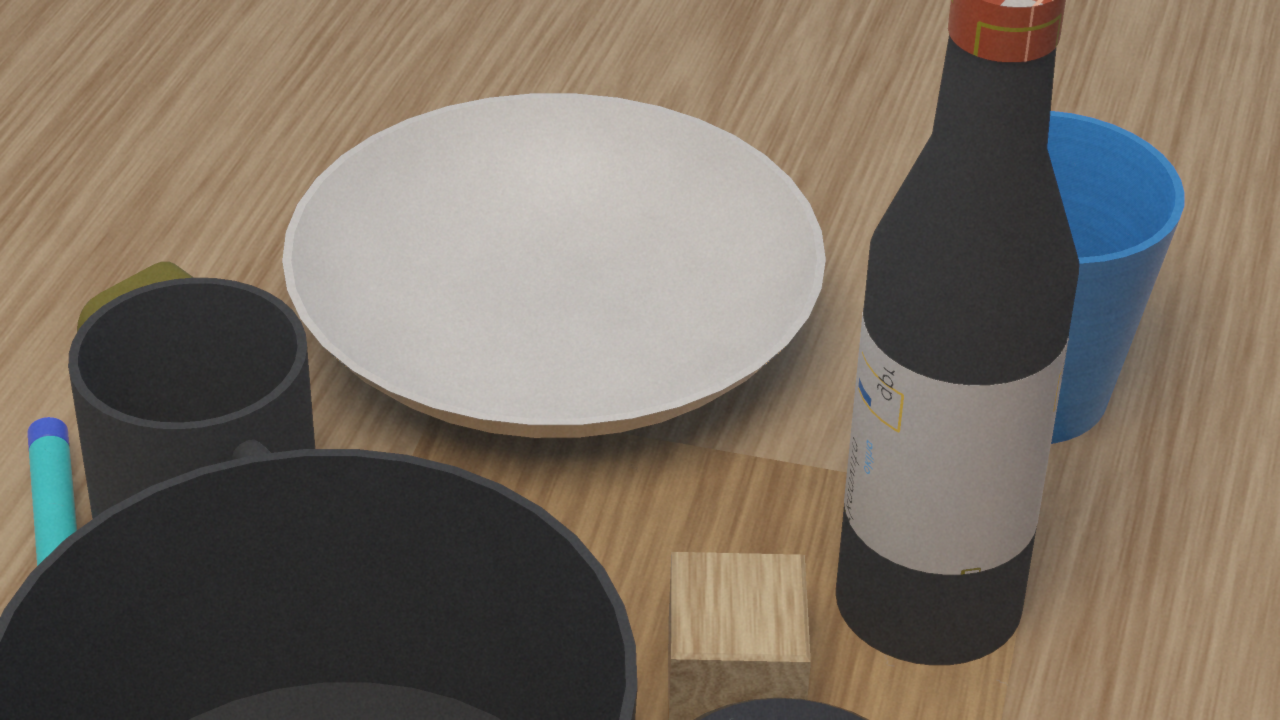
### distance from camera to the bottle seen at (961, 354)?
Its depth is about 72.0 cm.

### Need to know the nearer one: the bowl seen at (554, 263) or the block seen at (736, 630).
The block, by the look of it.

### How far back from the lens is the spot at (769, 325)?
About 89.4 cm.

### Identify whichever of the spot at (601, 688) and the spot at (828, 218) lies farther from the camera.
That would be the spot at (828, 218).

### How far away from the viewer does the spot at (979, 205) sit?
The spot at (979, 205) sits about 70.1 cm away.

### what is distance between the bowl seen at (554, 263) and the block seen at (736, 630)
Just about 22.6 cm.

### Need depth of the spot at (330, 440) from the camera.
Depth: 87.7 cm.

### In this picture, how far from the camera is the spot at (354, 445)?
Depth: 87.5 cm.

